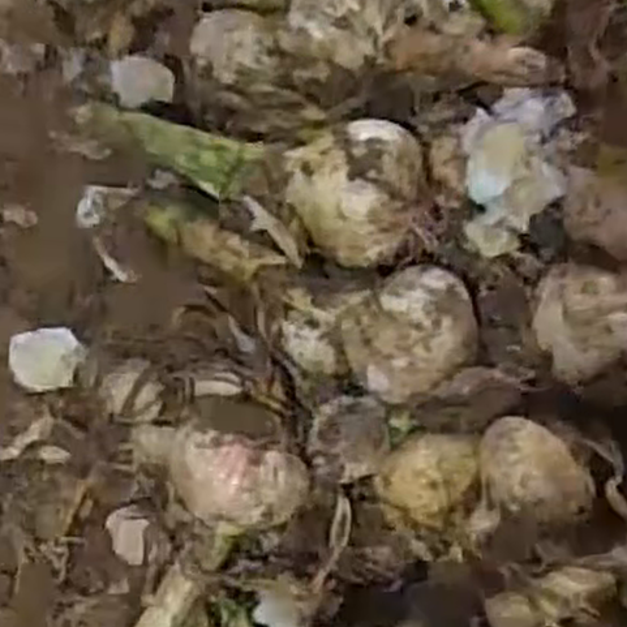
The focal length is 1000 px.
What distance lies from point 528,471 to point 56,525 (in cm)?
21.9

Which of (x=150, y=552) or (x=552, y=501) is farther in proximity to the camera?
(x=150, y=552)

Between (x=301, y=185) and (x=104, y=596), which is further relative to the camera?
(x=104, y=596)

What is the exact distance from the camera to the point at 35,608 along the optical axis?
454mm

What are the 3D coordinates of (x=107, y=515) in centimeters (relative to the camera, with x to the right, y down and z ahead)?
(-9.5, 9.3, 45.8)

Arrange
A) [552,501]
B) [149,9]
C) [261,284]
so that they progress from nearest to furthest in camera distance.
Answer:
[552,501] → [261,284] → [149,9]

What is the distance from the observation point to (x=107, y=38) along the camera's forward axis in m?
0.463

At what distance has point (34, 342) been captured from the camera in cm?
45.9

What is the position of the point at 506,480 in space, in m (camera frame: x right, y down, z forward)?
(0.071, 0.062, 0.378)

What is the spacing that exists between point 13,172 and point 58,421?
0.405 feet

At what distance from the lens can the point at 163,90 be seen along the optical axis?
46.5 centimetres

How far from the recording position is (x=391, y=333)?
0.381m

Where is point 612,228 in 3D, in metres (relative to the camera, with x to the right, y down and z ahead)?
(0.115, -0.033, 0.394)

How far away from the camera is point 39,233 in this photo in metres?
0.476

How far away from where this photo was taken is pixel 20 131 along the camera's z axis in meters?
0.478

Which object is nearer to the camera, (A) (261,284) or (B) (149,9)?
(A) (261,284)

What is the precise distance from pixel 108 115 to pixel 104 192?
0.215 ft

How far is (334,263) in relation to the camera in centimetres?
40.3

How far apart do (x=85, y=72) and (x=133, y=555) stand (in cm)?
23.3

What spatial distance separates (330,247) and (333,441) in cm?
8.4

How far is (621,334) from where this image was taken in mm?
384

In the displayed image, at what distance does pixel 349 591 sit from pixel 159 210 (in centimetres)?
18.7

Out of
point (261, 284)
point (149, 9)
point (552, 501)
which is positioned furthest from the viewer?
point (149, 9)
